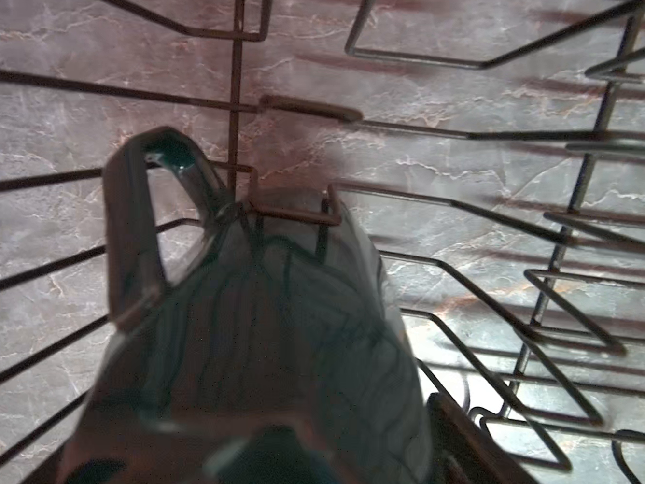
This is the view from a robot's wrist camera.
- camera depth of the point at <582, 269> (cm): 18.5
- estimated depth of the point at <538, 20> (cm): 15.1
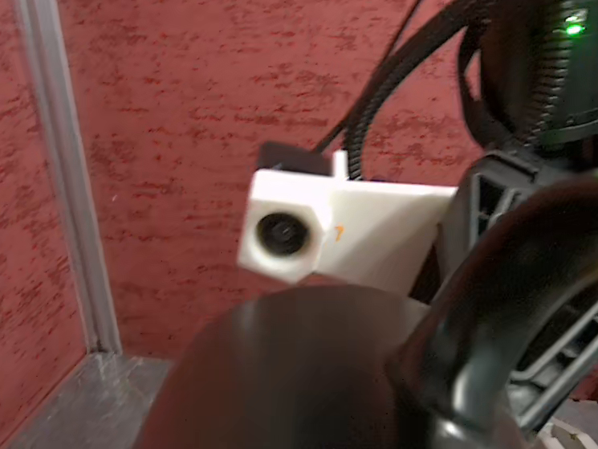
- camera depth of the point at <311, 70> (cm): 66.2
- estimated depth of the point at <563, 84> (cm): 22.6
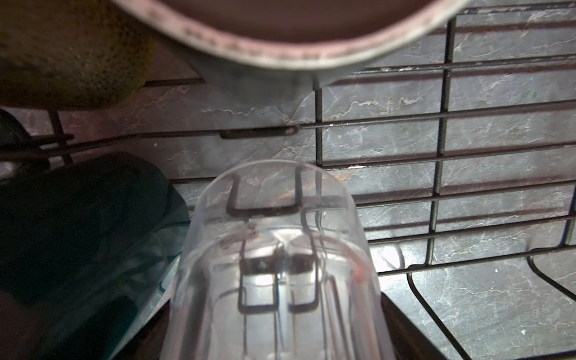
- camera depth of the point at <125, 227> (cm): 9.0
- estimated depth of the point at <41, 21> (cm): 5.8
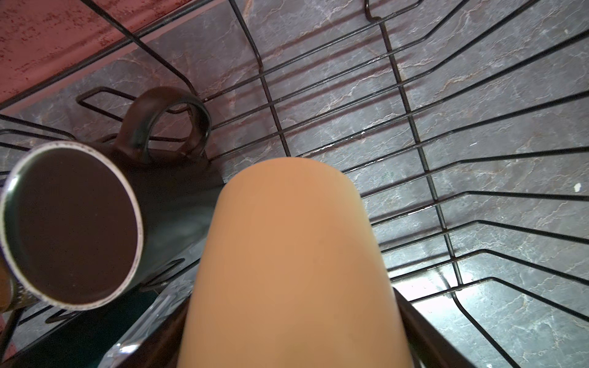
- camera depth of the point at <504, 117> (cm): 19.0
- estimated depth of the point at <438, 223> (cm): 20.4
